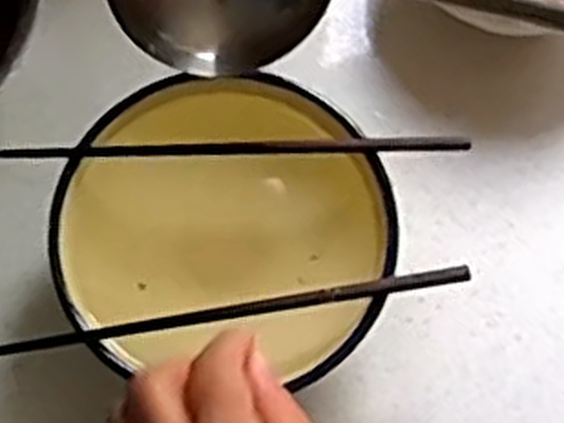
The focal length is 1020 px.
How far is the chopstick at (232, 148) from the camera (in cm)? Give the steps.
Opposite edges: (0, 153), (470, 142)
Actual span: about 25.1 cm
Span in the image = sqrt((470 - 0)^2 + (153 - 142)^2) = 470 px
Depth = focal length * actual span / span in the image = 1020 * 25.1 / 470 = 54.5 cm
